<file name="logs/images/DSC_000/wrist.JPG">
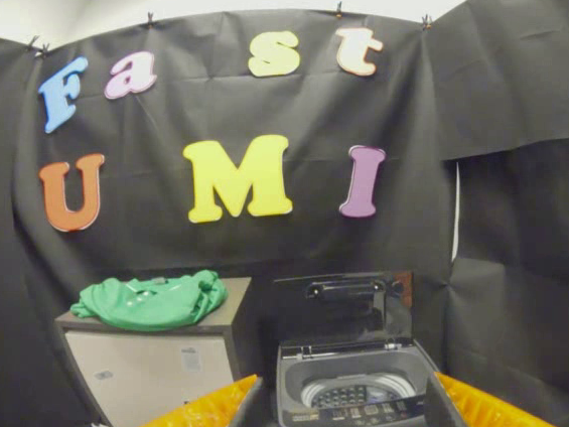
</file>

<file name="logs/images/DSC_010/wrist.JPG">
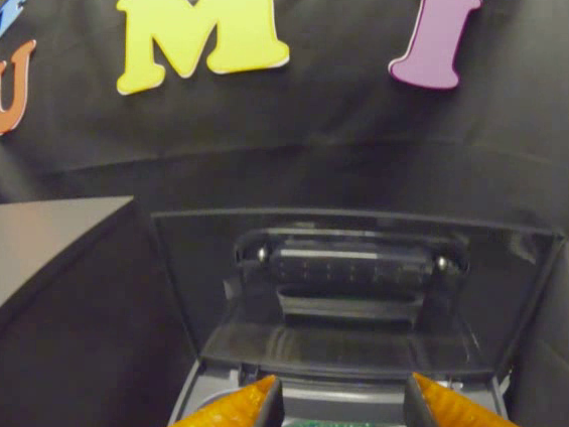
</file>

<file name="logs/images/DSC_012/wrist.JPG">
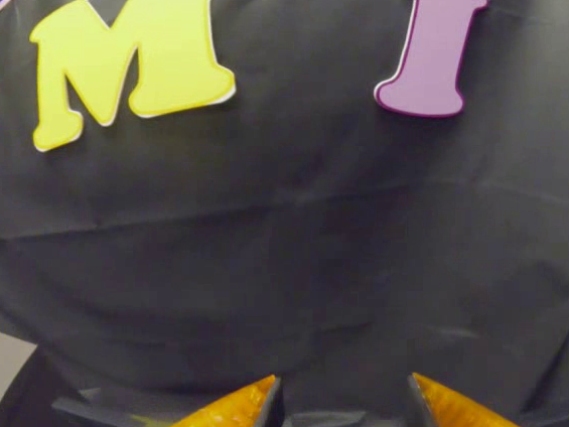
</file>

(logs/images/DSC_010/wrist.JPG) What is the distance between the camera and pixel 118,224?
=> 31.6 centimetres
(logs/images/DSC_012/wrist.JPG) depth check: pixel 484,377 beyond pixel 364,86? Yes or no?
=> Yes
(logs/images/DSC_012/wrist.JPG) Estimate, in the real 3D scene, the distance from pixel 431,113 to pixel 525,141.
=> 15.6 centimetres
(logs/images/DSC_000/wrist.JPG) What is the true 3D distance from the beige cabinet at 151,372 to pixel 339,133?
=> 100.3 centimetres
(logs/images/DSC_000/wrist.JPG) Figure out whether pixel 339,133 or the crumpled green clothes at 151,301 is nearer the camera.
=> The crumpled green clothes at 151,301
